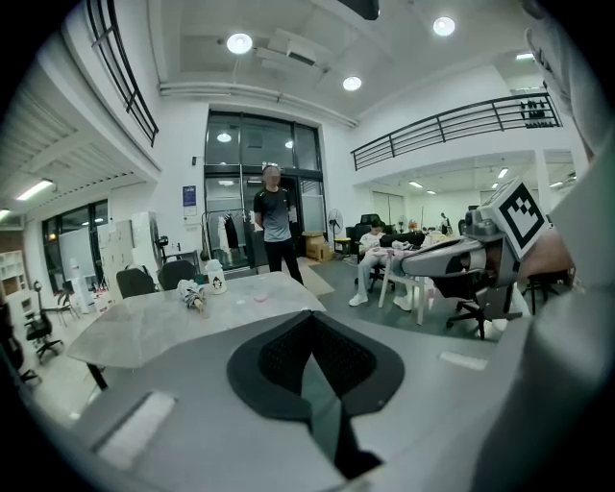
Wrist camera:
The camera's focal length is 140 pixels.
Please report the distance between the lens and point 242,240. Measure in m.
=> 3.53 meters.
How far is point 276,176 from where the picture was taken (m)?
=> 1.54 meters.
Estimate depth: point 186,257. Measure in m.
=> 2.50 meters.
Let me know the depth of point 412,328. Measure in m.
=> 1.10 meters.
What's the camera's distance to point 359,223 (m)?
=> 2.22 meters.
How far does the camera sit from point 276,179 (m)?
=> 1.57 meters.
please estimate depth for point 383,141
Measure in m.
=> 3.72 meters.
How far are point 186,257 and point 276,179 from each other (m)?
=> 2.60 meters.
